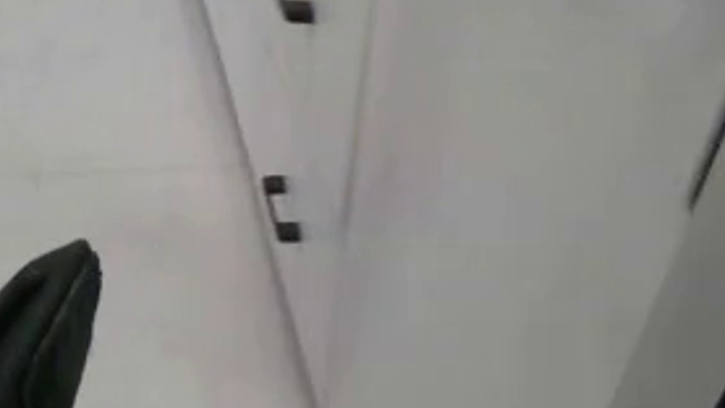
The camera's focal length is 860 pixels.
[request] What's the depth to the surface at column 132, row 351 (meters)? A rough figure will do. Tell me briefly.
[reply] Depth: 0.95m.
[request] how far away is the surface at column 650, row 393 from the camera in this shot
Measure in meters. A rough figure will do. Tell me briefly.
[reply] 0.26m.
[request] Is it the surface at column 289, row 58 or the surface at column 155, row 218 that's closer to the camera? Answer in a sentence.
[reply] The surface at column 289, row 58 is closer.
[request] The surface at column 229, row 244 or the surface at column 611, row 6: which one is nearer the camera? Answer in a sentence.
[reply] The surface at column 611, row 6 is closest.
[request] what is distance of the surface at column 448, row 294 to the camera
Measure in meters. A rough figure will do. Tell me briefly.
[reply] Somewhere near 0.44m.
